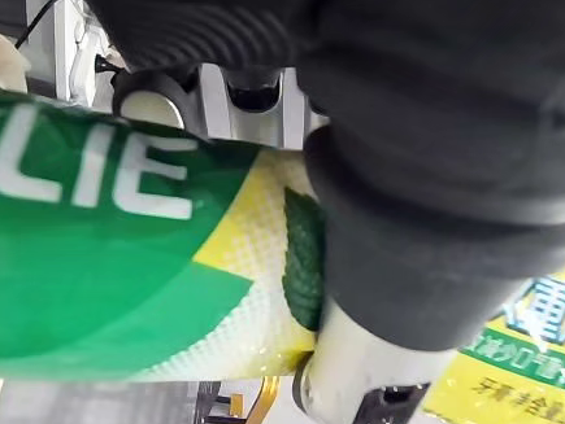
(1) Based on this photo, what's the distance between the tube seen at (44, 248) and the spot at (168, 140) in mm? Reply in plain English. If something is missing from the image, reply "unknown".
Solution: Between the tube seen at (44, 248) and the spot at (168, 140), the distance is 29 mm.
